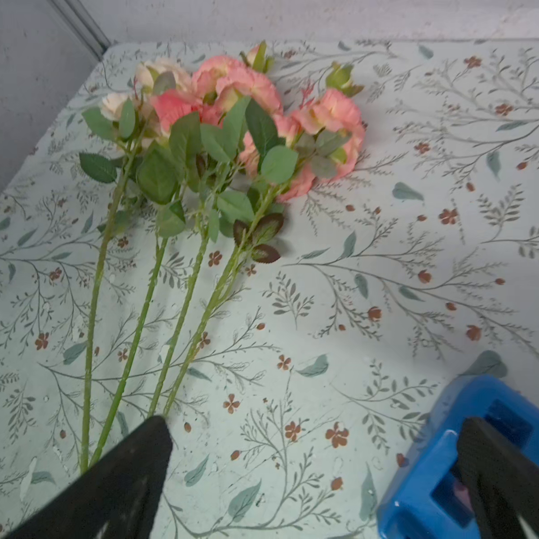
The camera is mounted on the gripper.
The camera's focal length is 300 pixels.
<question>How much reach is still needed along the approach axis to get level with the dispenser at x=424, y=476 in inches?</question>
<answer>1.9 inches</answer>
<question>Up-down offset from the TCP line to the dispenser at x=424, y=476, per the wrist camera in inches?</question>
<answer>4.1 inches down</answer>
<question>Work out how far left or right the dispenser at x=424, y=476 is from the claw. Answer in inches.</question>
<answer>2.6 inches right</answer>
